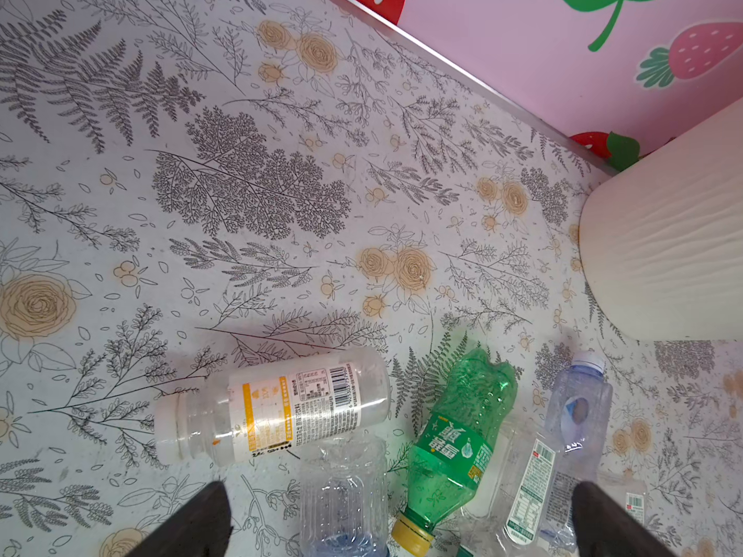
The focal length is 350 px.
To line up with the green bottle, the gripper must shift right.
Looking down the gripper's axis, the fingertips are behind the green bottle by 0.135 meters.
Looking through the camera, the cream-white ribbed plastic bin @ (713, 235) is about 0.327 meters away.
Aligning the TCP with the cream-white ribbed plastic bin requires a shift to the right.
